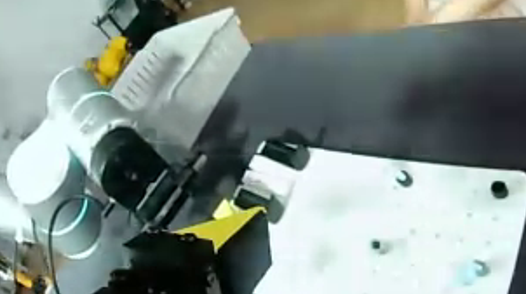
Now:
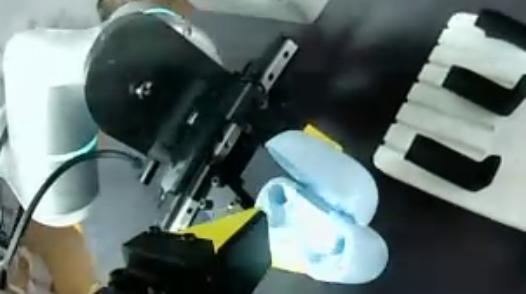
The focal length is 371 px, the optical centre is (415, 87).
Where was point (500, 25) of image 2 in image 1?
[277, 150]
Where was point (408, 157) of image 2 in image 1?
hidden
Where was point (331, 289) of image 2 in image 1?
out of view
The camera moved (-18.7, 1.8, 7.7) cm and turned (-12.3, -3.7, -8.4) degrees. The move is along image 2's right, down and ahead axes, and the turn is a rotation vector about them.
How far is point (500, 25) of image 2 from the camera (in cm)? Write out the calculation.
Match in image 1: (277, 150)
Lens distortion: too large to triangulate
Estimated depth ≈ 28.8 cm
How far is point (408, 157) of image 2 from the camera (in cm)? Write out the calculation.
Match in image 1: hidden, so can't triangulate
Estimated depth ≈ 24.8 cm
